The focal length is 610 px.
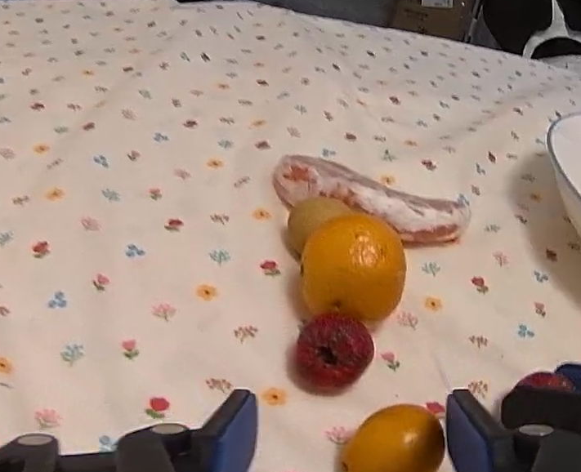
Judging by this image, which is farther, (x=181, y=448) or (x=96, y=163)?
(x=96, y=163)

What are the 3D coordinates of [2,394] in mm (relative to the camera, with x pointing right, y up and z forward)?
(-88, -46, 165)

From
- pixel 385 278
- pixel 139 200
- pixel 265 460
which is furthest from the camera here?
pixel 139 200

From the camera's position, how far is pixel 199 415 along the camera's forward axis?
174 mm

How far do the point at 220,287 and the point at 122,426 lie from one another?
6.9 cm

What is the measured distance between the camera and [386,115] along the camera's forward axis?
0.361 m

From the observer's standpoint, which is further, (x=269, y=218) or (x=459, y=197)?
(x=459, y=197)

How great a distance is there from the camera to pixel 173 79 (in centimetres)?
34.8

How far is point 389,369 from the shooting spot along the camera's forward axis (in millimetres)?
201

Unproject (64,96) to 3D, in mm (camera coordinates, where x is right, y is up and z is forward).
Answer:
(-125, 77, 315)

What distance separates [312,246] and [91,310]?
0.078 metres

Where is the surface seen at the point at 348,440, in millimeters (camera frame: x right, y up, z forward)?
(17, -61, 175)

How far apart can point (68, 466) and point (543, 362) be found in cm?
17.9

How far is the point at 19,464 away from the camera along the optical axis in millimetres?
90

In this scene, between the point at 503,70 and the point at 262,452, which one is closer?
the point at 262,452

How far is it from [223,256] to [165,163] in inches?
2.73

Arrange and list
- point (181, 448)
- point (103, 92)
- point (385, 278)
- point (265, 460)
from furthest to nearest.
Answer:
point (103, 92) → point (385, 278) → point (265, 460) → point (181, 448)

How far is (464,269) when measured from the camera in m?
0.249

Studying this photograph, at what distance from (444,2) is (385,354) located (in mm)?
2361

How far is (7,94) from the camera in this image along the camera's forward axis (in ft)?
1.019

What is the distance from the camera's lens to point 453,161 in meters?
0.314

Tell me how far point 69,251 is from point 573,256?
0.226 metres

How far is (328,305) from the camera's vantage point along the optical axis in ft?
0.647
